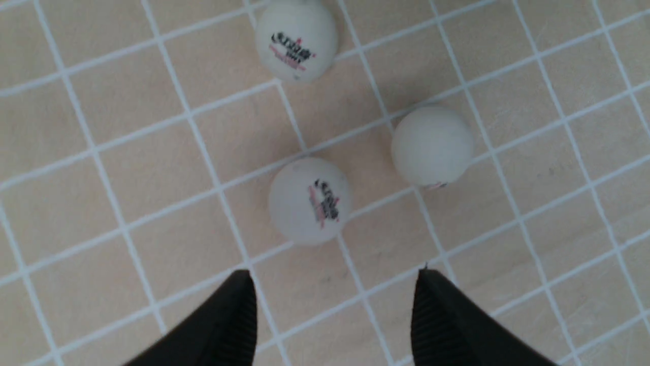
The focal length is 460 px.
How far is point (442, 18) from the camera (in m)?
0.259
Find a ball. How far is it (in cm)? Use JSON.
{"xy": [296, 36], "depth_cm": 20.6}
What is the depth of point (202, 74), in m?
0.236
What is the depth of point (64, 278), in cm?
21.8
